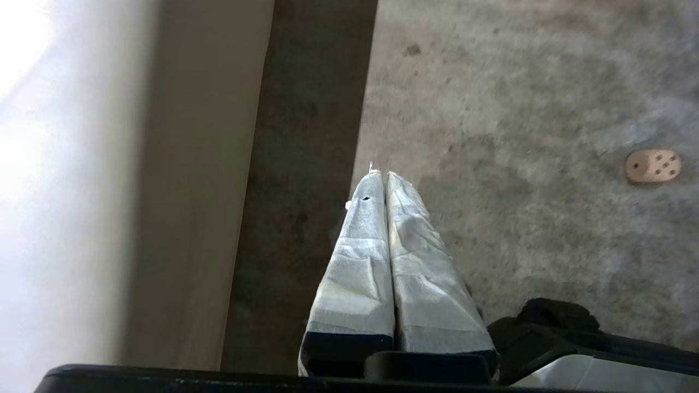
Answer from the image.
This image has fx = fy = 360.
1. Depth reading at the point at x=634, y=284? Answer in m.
0.599 m
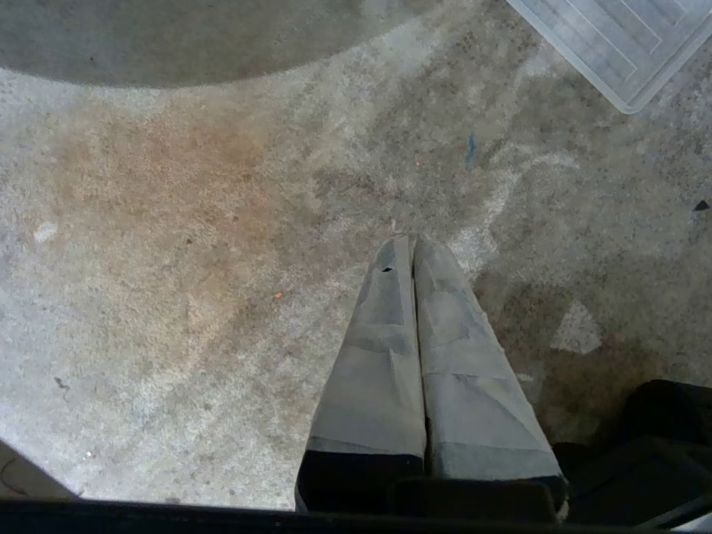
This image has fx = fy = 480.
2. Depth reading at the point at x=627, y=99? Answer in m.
0.477 m
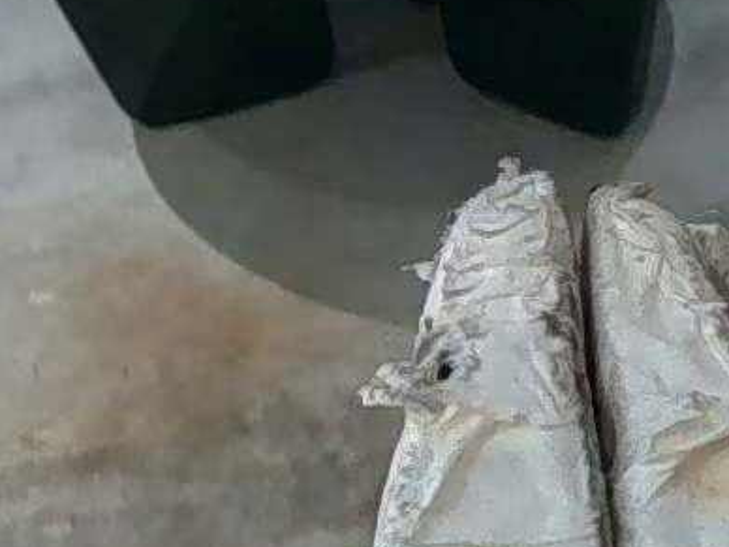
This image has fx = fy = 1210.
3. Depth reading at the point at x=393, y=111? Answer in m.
1.327 m
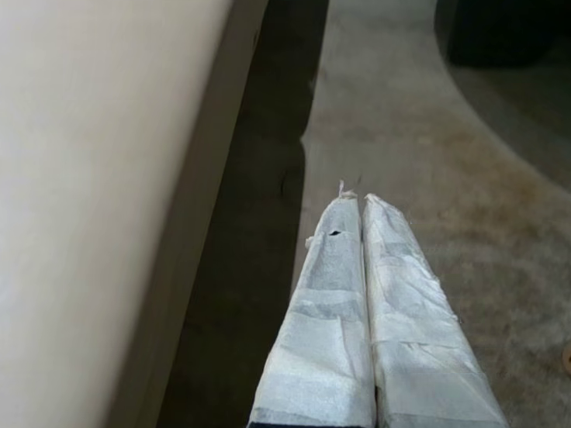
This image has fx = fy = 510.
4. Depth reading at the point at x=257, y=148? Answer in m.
0.981 m
